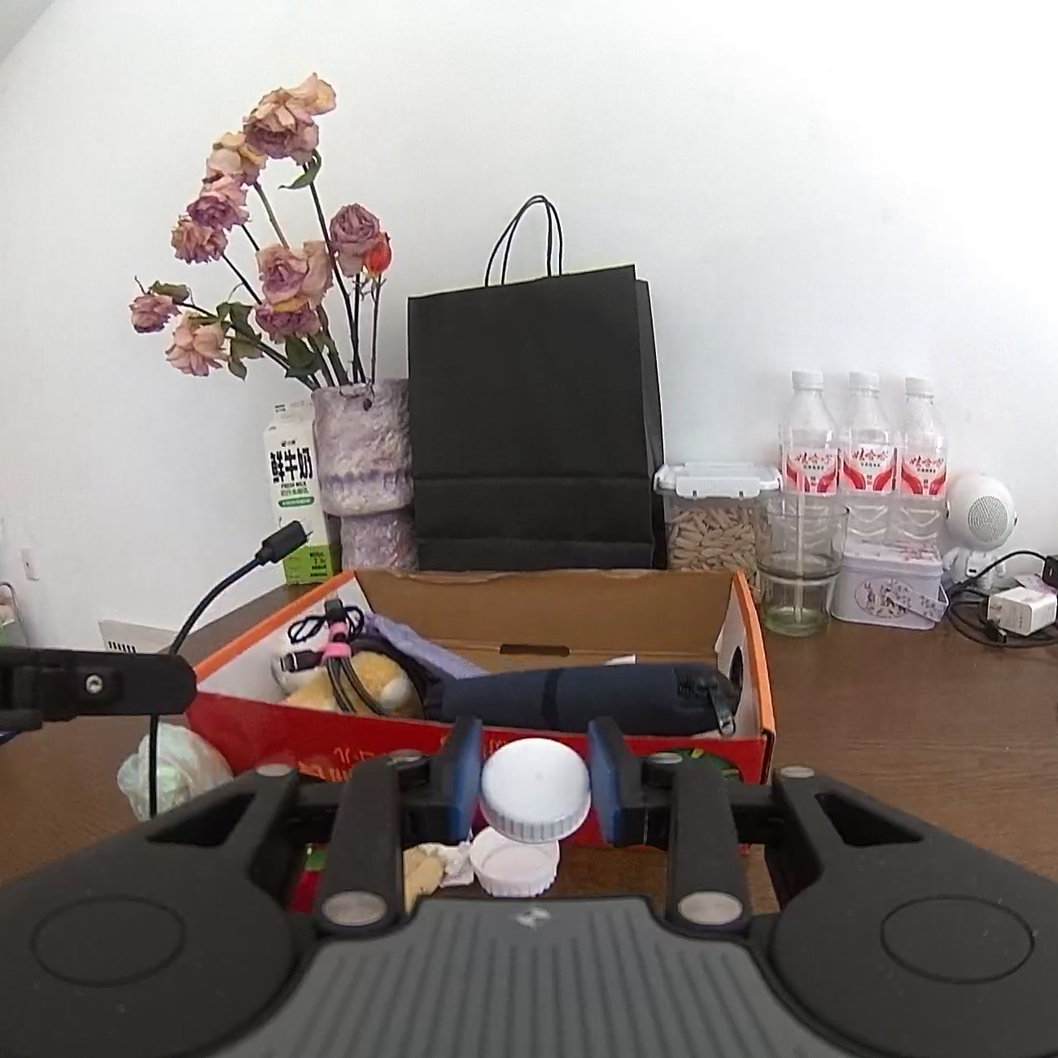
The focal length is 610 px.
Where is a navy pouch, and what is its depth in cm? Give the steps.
Pixel: (583, 692)
Edges: (581, 732), (582, 665)
Size in pixels = sqrt((582 - 581)^2 + (732 - 665)^2) = 67 px
Physical size ≈ 2.8 cm
Depth = focal length * physical size / size in pixels = 610 * 2.8 / 67 = 25.5 cm
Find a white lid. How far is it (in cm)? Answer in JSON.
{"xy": [514, 867], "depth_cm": 25.2}
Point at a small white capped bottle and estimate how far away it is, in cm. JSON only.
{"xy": [535, 794], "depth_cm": 11.6}
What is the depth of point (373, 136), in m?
0.62
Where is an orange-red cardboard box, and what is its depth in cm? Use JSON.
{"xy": [758, 652], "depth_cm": 30.8}
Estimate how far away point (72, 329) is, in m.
0.92
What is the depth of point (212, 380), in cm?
82.8
